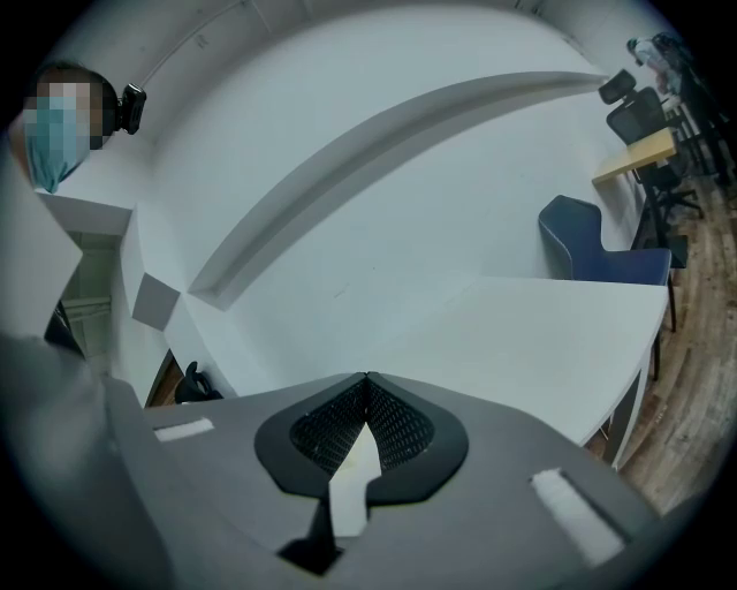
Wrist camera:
- Is pixel (274, 262) more distant from the camera than 1.7 meters? Reply YES or NO.
- NO
- Is pixel (314, 340) more distant from the camera than 1.8 meters? Reply YES or NO.
- NO
- Is pixel (464, 152) more distant from the camera than 0.41 meters? Reply YES or NO.
- YES
- Is pixel (318, 340) more distant from the camera than 0.5 meters? Reply YES or NO.
- YES
- Is pixel (222, 204) more distant from the camera than 0.89 meters? Reply YES or NO.
- NO
- Is pixel (408, 196) more distant from the camera than 0.3 meters? Reply YES or NO.
- YES
- Report the depth value at pixel (258, 365). Answer in a sentence.
- From the lens, pixel (258, 365) is about 0.752 meters away.
